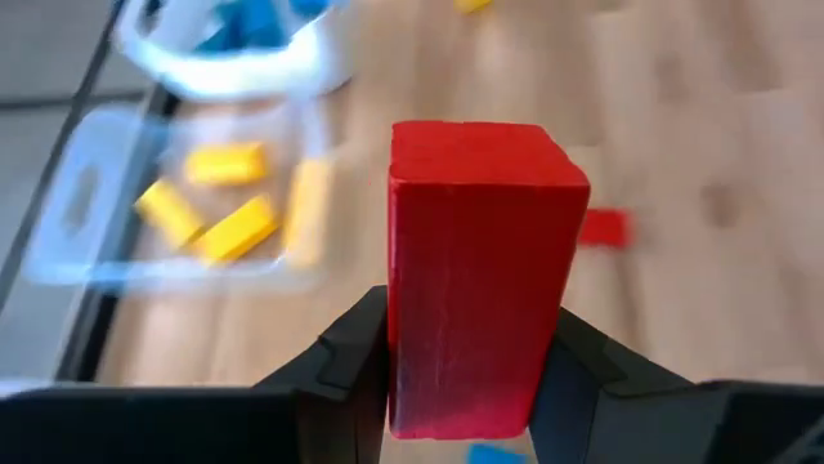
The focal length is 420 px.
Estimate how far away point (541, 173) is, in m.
0.063
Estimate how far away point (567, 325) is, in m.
0.082
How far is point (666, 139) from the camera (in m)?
0.327
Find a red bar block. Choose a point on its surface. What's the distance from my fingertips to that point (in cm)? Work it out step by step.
Where the fingertips would meet: pixel (453, 308), depth ≈ 11.0 cm
Red bar block: pixel (491, 188), depth ≈ 6.0 cm
Ahead = object depth − fingertip depth = 6.0 − 11.0 = -5.0 cm
Right of the fingertips ≈ 0.1 cm
Down from the fingertips ≈ -2.6 cm
Distance = √(ahead² + right² + down²) = √((-5.0)² + 0.1² + (-2.6)²) = 5.6 cm
